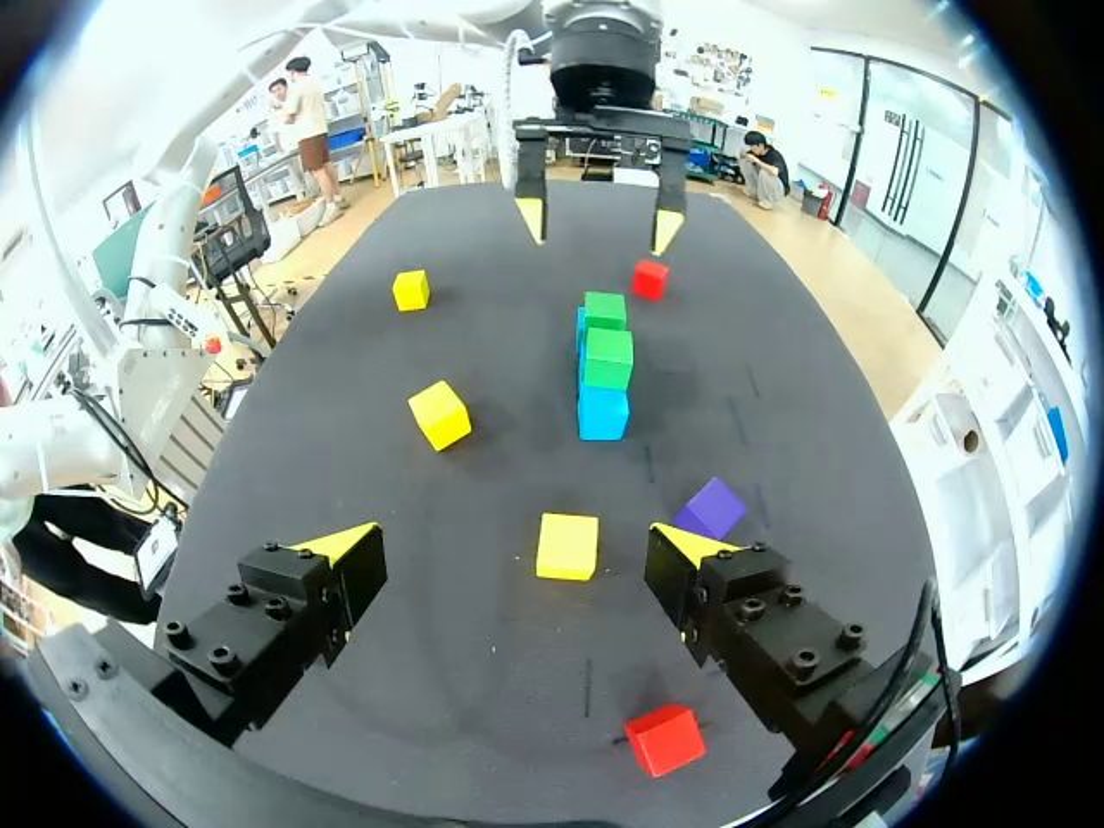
Would pushing the purple cube located at [715, 509] to the right, as seen from the camera, move it toward the yellow cube located at [439, 409]?
Answer:
no
Is pulling the red cube located at [649, 280] to the right in the photo a way to move it away from the yellow cube located at [439, 409]?
Answer:
yes
Which would a lidar pulse from the camera bounce back from sooner: the yellow cube located at [439, 409] or the red cube located at [649, 280]?
Answer:
the yellow cube
